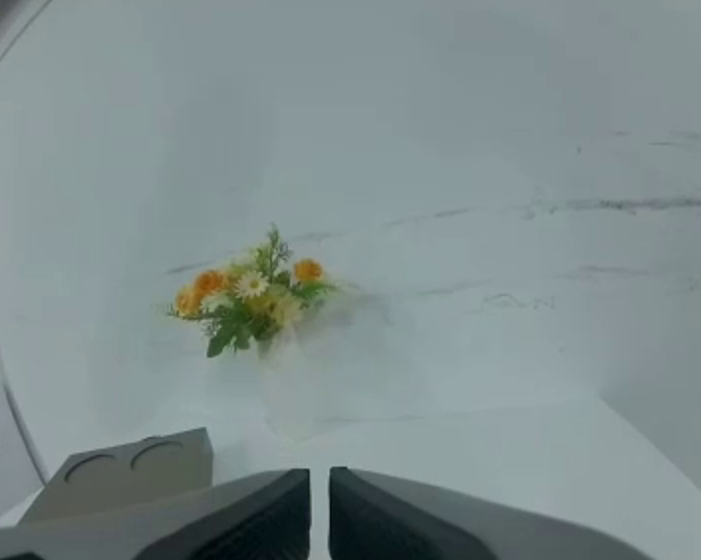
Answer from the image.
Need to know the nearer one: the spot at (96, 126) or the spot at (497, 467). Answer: spot at (497, 467)
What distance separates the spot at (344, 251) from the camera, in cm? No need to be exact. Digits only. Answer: 45
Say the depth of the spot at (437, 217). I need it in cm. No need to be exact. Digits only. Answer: 43
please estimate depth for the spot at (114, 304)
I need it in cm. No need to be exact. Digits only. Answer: 54
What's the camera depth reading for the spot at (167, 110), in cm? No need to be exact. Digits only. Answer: 48
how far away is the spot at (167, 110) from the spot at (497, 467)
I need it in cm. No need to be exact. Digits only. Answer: 77
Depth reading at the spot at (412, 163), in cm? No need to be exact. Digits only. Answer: 43
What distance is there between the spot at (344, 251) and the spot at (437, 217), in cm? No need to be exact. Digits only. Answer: 14
